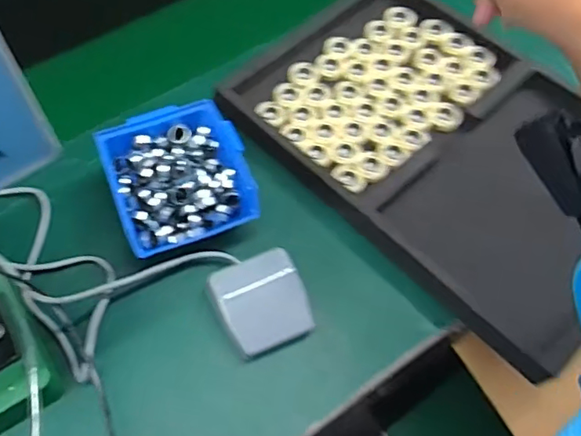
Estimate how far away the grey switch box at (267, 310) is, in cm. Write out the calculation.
Edge pixels: (241, 261), (279, 346)
True span: about 8.4 cm
Span in the image = sqrt((279 - 241)^2 + (346 - 261)^2) = 93 px
Focal length: about 550 px
Depth = focal length * true span / span in the image = 550 * 8.4 / 93 = 49.7 cm
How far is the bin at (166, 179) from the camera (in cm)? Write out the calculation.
Edge pixels: (110, 190), (243, 146)
True span: about 13.9 cm
Span in the image = sqrt((243 - 110)^2 + (190 - 146)^2) = 140 px
Depth = focal length * true span / span in the image = 550 * 13.9 / 140 = 54.6 cm
